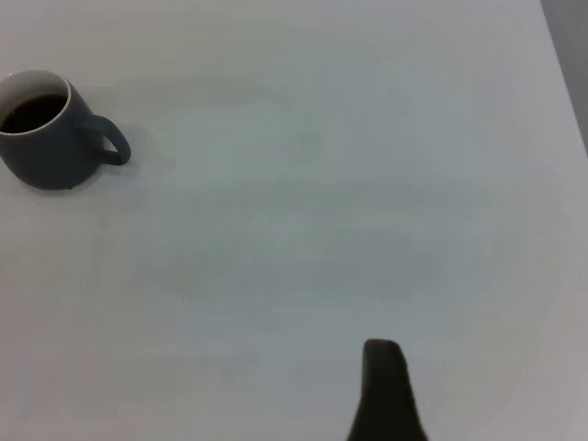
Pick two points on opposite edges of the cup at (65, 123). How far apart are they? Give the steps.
True size ≈ 10.8 cm
Opposite edges: (65, 78), (65, 188)
Size in pixels = 188 - 78 = 110 px
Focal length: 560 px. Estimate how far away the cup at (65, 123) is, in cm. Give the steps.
Depth = focal length × true size / size in pixels = 560 × 10.8 / 110 = 55.0 cm
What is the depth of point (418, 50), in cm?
65.1
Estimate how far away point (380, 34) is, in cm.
66.2
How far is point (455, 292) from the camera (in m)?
0.505
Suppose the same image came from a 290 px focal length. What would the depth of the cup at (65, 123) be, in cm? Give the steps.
Depth = focal length × true size / size in pixels = 290 × 10.8 / 110 = 28.5 cm
